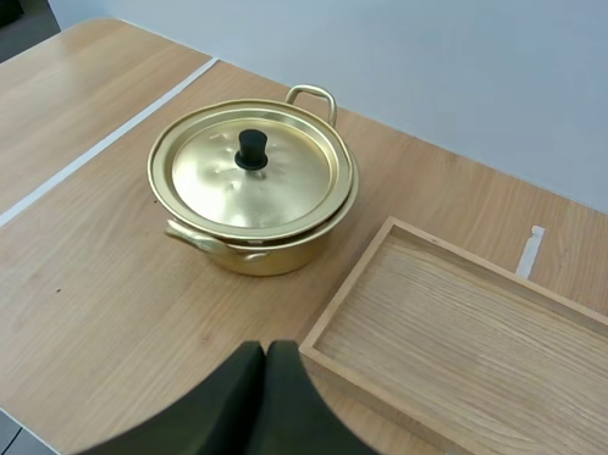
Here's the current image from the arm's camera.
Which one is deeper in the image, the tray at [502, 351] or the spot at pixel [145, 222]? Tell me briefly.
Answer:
the spot at pixel [145, 222]
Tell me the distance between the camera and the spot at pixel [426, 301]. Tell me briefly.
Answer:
39.7 centimeters, roughly.
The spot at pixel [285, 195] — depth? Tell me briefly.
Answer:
Somewhere near 38.0 centimeters.
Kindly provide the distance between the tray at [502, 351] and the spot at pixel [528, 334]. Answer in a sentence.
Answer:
They're about 2.9 centimeters apart.
